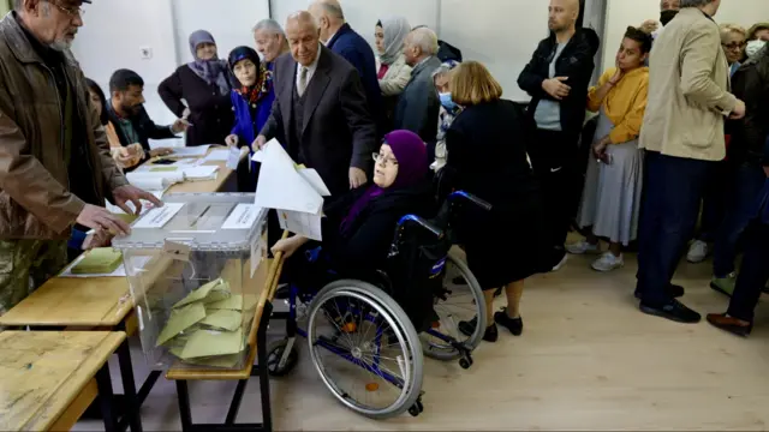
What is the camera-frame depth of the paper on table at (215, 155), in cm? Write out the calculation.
Edge pixels: (204, 157), (228, 157)
Real size across the view ≈ 13.3 cm
Apparent size = 228 - 204 = 24 px
Focal length ≈ 590 px
Distance from the camera = focal length × real size / apparent size = 590 × 13.3 / 24 = 327.0 cm
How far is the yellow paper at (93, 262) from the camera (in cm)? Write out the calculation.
Edge pixels: (73, 265), (120, 264)
Real size across the view ≈ 14.7 cm
Apparent size = √((120 - 73)² + (265 - 264)²) = 47 px
Distance from the camera = focal length × real size / apparent size = 590 × 14.7 / 47 = 184.5 cm
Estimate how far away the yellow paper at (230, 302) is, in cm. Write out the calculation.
Edge pixels: (206, 305), (254, 305)
Real size across the view ≈ 13.9 cm
Apparent size = 254 - 206 = 48 px
Distance from the camera = focal length × real size / apparent size = 590 × 13.9 / 48 = 170.9 cm
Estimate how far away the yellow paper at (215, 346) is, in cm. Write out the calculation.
Edge pixels: (179, 354), (243, 347)
Real size across the view ≈ 18.1 cm
Apparent size = √((243 - 179)² + (354 - 347)²) = 64 px
Distance from the camera = focal length × real size / apparent size = 590 × 18.1 / 64 = 166.9 cm
